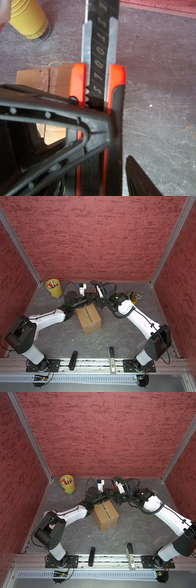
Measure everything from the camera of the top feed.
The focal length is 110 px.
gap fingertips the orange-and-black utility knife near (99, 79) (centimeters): 6.8
